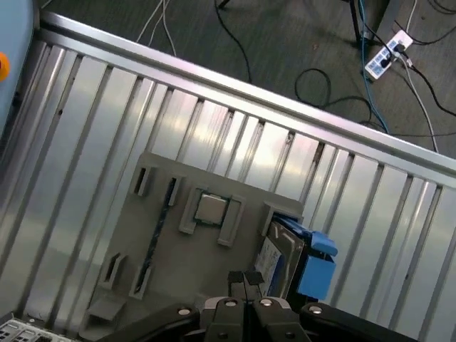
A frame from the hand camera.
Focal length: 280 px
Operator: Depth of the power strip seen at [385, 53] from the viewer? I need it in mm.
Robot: That's 1189 mm.
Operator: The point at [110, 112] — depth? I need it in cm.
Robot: Around 34.7 cm.
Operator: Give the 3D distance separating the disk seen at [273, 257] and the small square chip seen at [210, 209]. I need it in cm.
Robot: Somewhere around 10.5 cm.
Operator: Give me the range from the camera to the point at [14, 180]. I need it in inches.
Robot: That's 13.5 in.
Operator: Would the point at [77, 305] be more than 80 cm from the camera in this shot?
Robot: Nope
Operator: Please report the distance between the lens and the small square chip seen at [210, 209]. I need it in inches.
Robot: 13.0 in, roughly.
